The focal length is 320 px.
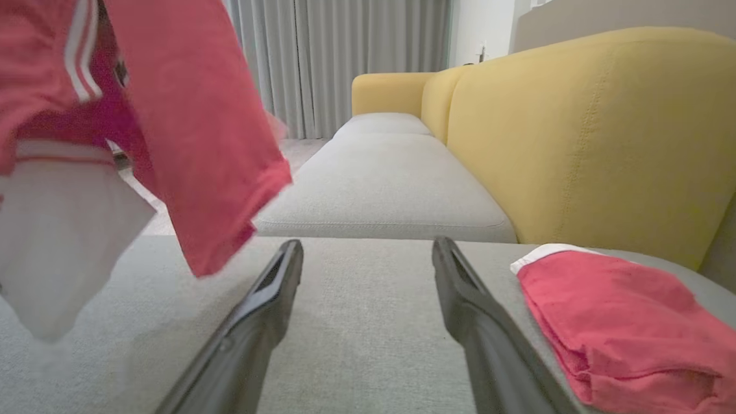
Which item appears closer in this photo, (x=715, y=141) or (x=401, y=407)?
(x=401, y=407)

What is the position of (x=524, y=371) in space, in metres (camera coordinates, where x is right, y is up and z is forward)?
(0.030, -0.031, 0.059)

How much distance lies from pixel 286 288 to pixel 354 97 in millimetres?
2933

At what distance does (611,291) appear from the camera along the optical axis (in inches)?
10.49

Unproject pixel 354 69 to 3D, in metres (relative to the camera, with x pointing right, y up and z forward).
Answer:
(-0.153, 1.497, 3.549)

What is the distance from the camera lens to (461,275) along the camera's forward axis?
0.294ft

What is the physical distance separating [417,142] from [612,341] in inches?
45.41

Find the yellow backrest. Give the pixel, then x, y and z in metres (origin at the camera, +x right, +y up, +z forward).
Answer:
(596, 133), at (0.354, 0.114, 0.501)

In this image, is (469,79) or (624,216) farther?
(469,79)

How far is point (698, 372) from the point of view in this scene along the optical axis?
0.206 meters

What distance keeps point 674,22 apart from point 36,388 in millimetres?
1149

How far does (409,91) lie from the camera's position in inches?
106.49

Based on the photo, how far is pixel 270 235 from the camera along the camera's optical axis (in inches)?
24.86

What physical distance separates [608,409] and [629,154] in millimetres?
436

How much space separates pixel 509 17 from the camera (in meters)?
1.657

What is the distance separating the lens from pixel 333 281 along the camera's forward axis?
34.4cm

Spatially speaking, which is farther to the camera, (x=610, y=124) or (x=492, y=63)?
(x=492, y=63)

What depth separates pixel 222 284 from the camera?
0.338m
